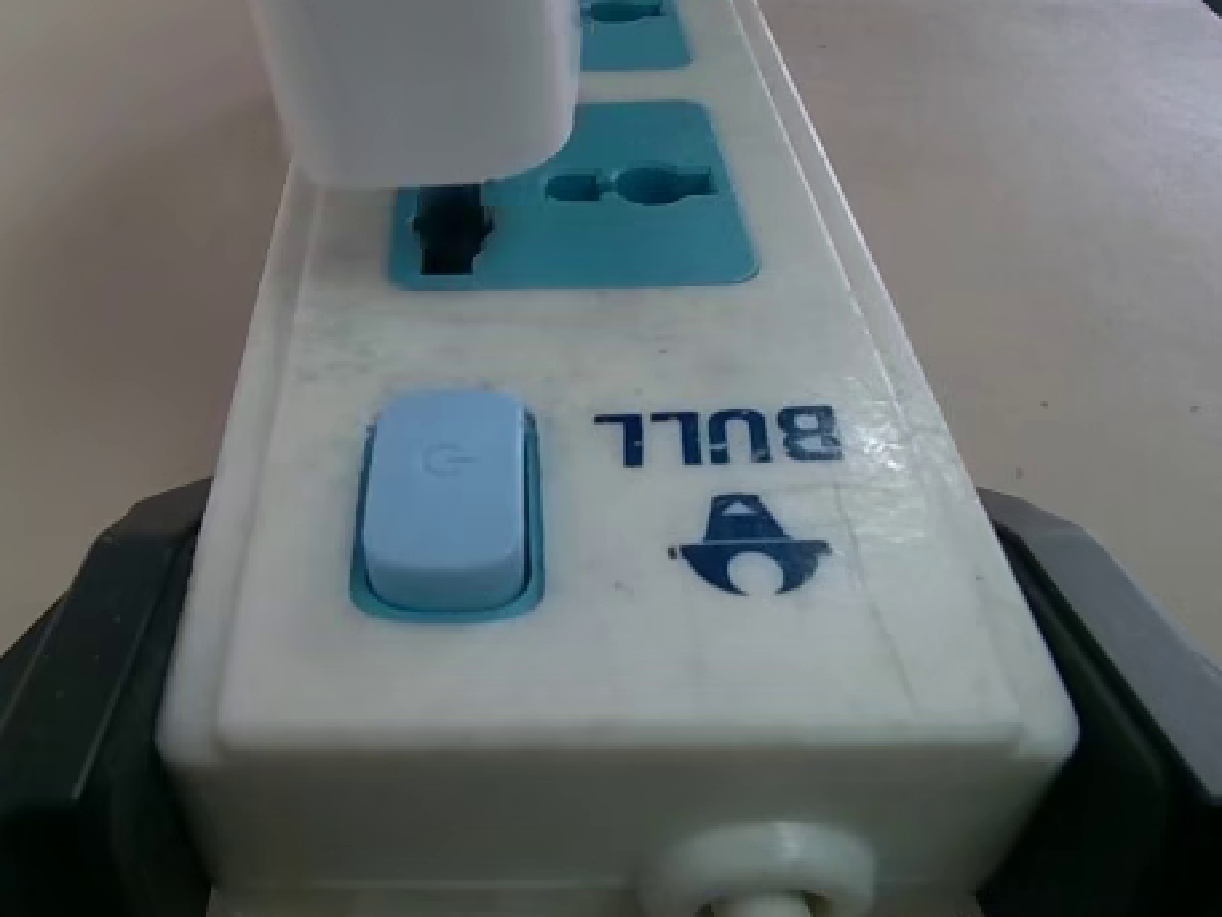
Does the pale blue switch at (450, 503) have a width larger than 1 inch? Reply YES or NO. NO
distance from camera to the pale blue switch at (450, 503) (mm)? 72
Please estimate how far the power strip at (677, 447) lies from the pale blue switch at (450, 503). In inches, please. 0.7
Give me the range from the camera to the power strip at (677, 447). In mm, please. 79
